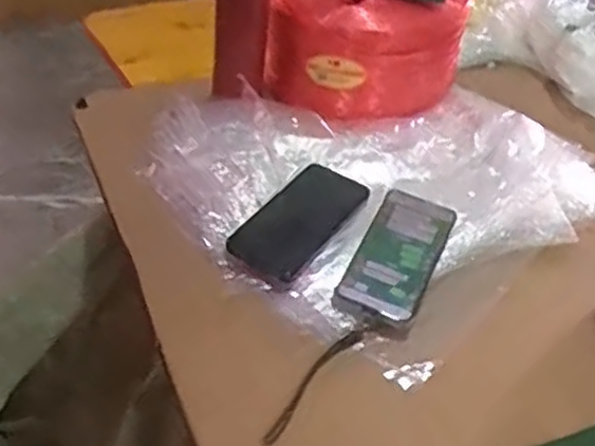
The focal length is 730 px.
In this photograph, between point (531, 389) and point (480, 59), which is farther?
point (480, 59)

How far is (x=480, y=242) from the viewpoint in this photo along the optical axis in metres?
0.74

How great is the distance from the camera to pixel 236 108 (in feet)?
2.67

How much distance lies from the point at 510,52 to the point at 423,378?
0.64 meters

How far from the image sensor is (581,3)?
1069 millimetres

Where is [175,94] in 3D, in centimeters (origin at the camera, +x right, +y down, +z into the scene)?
(-14.2, -15.0, 85.8)

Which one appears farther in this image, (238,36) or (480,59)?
(480,59)

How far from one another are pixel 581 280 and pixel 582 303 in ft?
0.10

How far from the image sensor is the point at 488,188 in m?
0.78

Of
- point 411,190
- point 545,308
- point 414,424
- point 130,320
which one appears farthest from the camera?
point 130,320

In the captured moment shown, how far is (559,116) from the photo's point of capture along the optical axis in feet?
3.32

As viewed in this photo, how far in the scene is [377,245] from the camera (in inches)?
27.93

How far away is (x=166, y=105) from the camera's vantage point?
850mm

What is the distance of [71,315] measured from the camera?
0.80m

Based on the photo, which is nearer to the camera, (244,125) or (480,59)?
(244,125)

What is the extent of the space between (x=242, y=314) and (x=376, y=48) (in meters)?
0.39

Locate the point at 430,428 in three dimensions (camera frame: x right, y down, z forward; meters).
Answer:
(0.114, 0.176, 0.628)

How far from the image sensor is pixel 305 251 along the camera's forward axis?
0.72 meters

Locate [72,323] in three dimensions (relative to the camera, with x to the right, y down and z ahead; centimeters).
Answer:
(-24.7, 11.1, 80.9)

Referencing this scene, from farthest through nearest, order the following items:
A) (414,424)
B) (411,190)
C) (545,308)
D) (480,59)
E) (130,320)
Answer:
(480,59) > (130,320) > (411,190) > (545,308) > (414,424)

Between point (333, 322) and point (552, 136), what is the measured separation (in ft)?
1.21

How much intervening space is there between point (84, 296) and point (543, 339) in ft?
1.52

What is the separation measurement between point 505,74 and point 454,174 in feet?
1.14
